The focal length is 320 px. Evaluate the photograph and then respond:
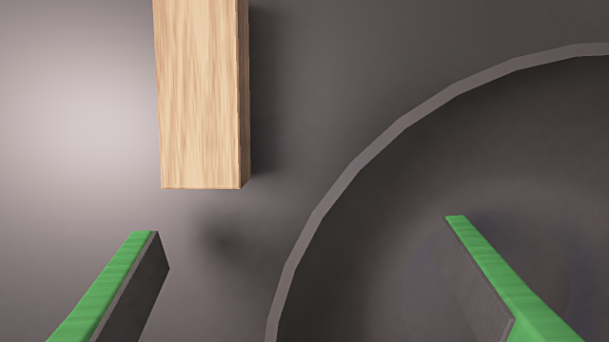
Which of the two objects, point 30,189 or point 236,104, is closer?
point 236,104

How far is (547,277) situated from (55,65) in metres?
0.213

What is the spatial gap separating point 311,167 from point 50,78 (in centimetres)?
10.5

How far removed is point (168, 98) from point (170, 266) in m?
0.071

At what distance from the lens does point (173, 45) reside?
0.097 metres

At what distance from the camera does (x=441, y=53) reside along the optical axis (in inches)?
4.92

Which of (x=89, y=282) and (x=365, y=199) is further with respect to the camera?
(x=89, y=282)

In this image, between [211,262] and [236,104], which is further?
[211,262]

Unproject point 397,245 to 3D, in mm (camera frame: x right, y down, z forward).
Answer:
(37, 30, 129)

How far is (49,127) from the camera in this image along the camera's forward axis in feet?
0.405

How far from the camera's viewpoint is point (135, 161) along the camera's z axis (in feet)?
0.414

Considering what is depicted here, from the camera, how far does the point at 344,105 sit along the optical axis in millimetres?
126

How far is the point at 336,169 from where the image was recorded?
129 mm

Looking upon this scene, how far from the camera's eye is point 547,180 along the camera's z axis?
0.410ft

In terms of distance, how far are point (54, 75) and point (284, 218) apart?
103 mm

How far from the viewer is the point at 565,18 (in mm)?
125

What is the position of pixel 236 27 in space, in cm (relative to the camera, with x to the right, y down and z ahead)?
(-2.1, -4.4, 9.7)
